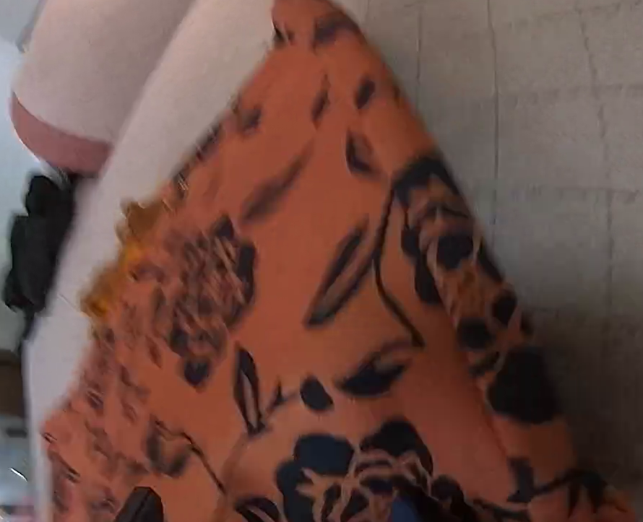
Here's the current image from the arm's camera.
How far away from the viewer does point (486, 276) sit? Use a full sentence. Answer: The photo places point (486, 276) at a depth of 10.4 cm.
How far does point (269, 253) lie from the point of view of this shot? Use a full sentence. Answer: Point (269, 253) appears at a camera distance of 16.6 cm.
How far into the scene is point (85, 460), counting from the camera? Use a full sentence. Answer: The photo places point (85, 460) at a depth of 29.6 cm.
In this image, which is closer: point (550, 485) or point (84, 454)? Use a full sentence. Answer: Comparing how far point (550, 485) and point (84, 454) are from the camera, the nearer is point (550, 485).
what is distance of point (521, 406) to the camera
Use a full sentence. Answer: Looking through the camera, point (521, 406) is about 8.7 cm away.
